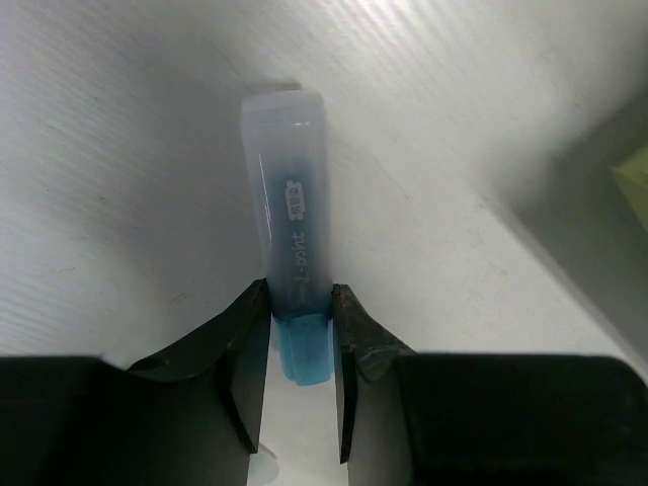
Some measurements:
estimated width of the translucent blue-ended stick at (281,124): 23 millimeters.
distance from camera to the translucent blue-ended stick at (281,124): 110 millimeters.
